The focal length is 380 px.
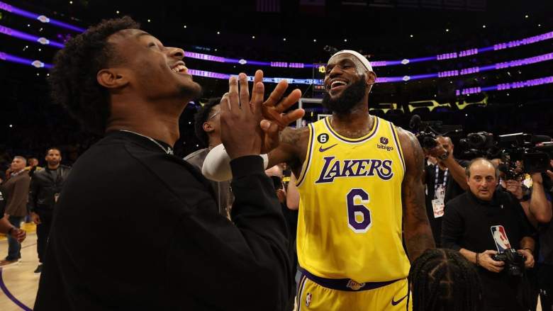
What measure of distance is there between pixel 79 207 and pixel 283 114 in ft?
2.16

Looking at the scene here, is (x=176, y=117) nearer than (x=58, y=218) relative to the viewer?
No

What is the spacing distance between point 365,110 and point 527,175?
17.8 feet

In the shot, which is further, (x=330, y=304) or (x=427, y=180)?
(x=427, y=180)

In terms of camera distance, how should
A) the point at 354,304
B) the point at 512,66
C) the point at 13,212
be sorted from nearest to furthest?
the point at 354,304, the point at 13,212, the point at 512,66

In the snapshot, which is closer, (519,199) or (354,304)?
(354,304)

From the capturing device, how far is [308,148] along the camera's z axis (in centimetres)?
253

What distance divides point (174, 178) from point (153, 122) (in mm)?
374

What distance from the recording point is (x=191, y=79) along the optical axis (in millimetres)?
1439

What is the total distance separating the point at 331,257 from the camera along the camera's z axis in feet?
7.72

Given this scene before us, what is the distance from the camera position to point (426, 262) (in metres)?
1.69

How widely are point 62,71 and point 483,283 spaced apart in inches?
144

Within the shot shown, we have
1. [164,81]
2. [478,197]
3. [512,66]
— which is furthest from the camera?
[512,66]

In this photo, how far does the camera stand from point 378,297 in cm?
228

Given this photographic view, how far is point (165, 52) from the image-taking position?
4.63 feet

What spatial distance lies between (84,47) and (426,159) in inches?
207

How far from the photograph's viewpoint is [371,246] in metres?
2.31

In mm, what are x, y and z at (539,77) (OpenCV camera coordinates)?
(16499, -4899, 24141)

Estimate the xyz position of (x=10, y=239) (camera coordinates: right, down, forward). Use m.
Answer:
(-5.05, 1.59, 7.30)

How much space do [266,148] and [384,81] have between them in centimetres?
3120

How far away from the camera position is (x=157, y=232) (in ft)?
3.06

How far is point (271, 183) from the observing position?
1.16 meters

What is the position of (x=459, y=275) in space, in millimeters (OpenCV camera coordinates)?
(747, 491, 1566)
